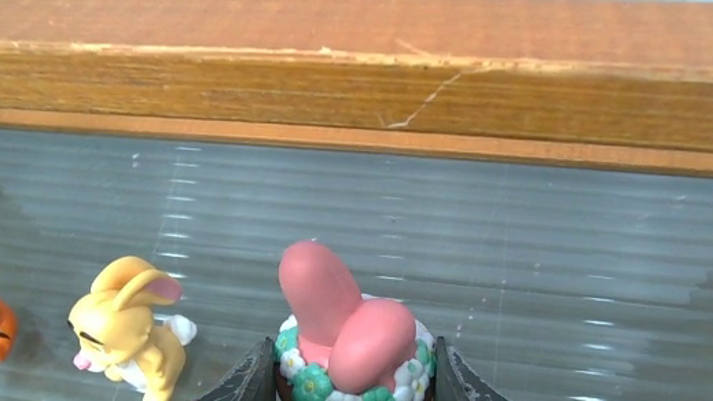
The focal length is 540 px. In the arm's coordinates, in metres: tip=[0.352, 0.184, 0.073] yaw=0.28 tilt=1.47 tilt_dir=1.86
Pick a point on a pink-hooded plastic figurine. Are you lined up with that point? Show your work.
Pink-hooded plastic figurine: at (355, 356)
Where the gripper would land, going straight down: (361, 355)
Error right in the image ≈ 0.001 m
Error up in the image ≈ -0.014 m
Image right, in the arm's axes = (cos(yaw), sin(yaw)) = (cos(0.28), sin(0.28)) = (0.961, 0.276)
Image up, in the arm's axes = (-sin(yaw), cos(yaw)) = (-0.276, 0.961)
Move = error right × image right + error up × image up = 0.001 × (0.961, 0.276) + (-0.014) × (-0.276, 0.961) = (0.005, -0.013) m
Target = tip + move = (0.352, 0.184) + (0.005, -0.013) = (0.357, 0.171) m
Distance to move = √(0.005² + (-0.013)²) = 0.014 m
Lined up (within 0.02 m)? 0.014 < 0.02, so yes
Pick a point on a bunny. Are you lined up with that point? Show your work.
Bunny: at (122, 345)
Where the gripper would land, going straight down: (361, 355)
Error right in the image ≈ -0.075 m
Error up in the image ≈ 0.010 m
Image right, in the arm's axes = (cos(yaw), sin(yaw)) = (cos(0.28), sin(0.28)) = (0.961, 0.276)
Image up, in the arm's axes = (-sin(yaw), cos(yaw)) = (-0.276, 0.961)
Move = error right × image right + error up × image up = -0.075 × (0.961, 0.276) + 0.010 × (-0.276, 0.961) = (-0.075, -0.011) m
Target = tip + move = (0.352, 0.184) + (-0.075, -0.011) = (0.277, 0.173) m
Distance to move = √((-0.075)² + (-0.011)²) = 0.076 m
Lined up (within 0.02 m)? 0.076 ≥ 0.02, so no
